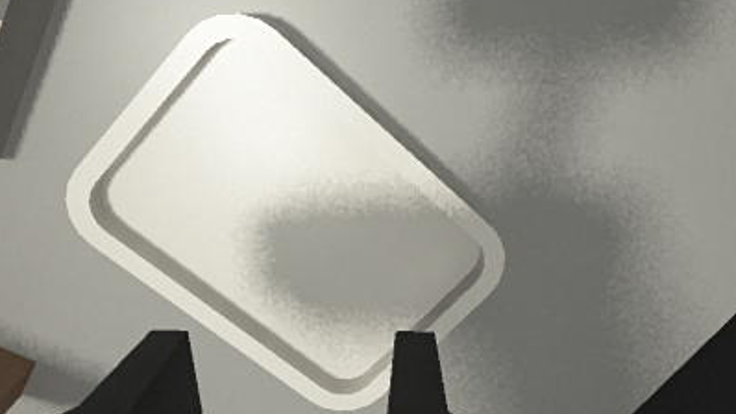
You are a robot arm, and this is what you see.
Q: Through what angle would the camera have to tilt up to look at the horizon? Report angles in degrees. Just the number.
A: 70
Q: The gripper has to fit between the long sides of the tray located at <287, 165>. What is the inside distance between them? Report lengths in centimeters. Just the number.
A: 7.7
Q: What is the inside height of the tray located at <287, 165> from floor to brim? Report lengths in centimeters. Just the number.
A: 0.9
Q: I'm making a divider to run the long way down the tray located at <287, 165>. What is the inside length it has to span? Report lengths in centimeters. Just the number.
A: 11.3
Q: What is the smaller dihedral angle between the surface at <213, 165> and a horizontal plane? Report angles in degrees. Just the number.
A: 0
